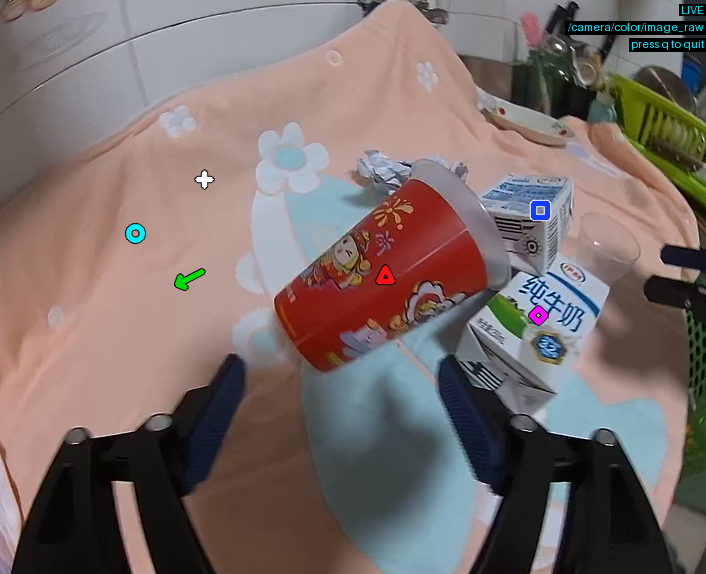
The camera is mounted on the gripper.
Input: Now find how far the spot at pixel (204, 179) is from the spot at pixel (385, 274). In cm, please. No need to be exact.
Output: About 23 centimeters, straight-line.
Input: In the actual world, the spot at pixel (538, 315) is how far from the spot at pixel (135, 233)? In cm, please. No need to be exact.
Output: 32 centimeters
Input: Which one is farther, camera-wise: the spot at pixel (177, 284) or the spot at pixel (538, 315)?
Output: The spot at pixel (177, 284), I'd say.
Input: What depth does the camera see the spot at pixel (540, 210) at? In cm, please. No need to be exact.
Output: 16 centimeters, roughly.
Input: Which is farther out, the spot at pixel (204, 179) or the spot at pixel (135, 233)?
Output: The spot at pixel (204, 179) is more distant.
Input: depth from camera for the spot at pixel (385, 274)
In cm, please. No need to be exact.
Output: Its depth is about 15 centimeters.
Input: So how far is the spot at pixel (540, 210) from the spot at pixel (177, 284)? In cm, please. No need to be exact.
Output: Roughly 28 centimeters.
